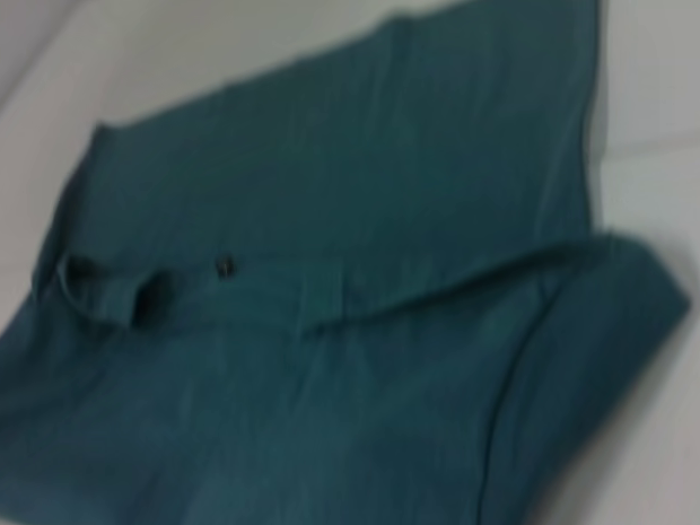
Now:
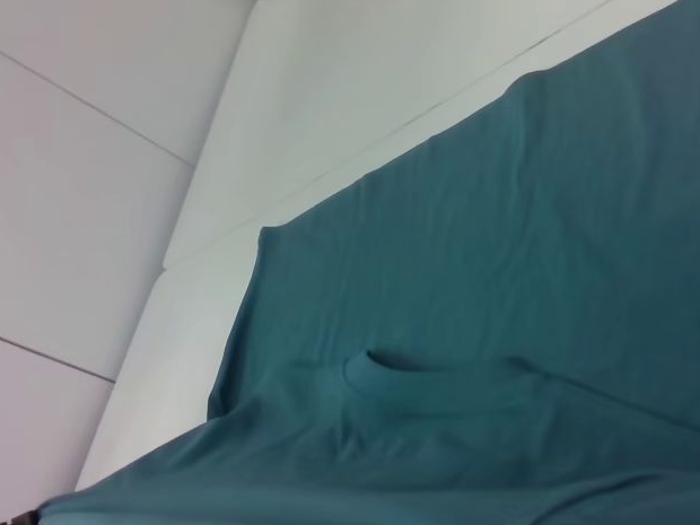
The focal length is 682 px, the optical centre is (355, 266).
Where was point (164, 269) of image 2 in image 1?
out of view
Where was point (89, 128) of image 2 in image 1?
out of view
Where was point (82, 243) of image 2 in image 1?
out of view
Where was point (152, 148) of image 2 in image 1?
out of view
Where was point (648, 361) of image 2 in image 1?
out of view
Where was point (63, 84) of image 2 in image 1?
out of view
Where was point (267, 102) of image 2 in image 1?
[64, 119]
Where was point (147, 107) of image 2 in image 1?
out of view
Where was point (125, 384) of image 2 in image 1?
out of view
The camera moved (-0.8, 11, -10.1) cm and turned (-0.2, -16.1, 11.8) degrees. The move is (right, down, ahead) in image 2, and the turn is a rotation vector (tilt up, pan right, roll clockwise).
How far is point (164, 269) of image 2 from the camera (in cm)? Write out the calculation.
Same point in image 1: out of view, so can't triangulate
Depth by eye ~ 103.6 cm
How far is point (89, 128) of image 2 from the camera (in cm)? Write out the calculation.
Same point in image 1: out of view, so can't triangulate
Depth by eye ~ 105.6 cm
